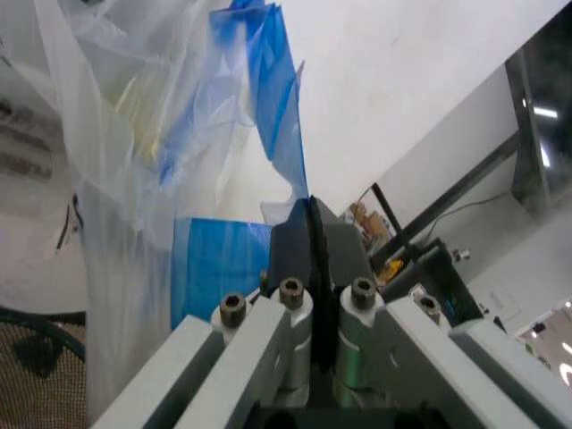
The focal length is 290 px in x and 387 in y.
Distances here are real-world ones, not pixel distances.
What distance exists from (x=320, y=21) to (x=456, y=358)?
1.310ft

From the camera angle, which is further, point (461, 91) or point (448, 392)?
point (461, 91)

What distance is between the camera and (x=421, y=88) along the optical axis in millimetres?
553

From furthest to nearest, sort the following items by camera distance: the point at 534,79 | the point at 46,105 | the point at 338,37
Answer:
the point at 534,79 → the point at 338,37 → the point at 46,105

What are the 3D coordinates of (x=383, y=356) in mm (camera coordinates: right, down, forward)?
(27, 29, 79)

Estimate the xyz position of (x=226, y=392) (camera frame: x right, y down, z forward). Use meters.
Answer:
(-0.012, 0.028, 0.060)

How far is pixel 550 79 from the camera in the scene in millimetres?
1009

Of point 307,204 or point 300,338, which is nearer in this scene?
point 300,338

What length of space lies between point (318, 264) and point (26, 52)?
0.321 m

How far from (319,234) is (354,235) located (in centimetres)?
1.4

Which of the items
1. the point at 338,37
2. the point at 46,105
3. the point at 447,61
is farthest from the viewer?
the point at 447,61

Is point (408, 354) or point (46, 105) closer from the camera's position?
point (408, 354)

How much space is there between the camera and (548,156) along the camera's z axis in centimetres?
125.8

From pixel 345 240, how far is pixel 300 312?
34 mm

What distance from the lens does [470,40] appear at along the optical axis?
0.527 m

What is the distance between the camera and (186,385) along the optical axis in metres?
0.068

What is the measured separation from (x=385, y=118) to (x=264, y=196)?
0.263 meters

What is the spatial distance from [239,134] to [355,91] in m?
0.209

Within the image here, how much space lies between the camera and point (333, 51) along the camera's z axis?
430mm

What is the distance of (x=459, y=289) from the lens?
2.134 feet

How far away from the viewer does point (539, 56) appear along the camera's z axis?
96.8cm

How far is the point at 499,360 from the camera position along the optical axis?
0.065 meters

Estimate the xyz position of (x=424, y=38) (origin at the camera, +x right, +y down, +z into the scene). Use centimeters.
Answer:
(23.3, -22.4, 48.4)
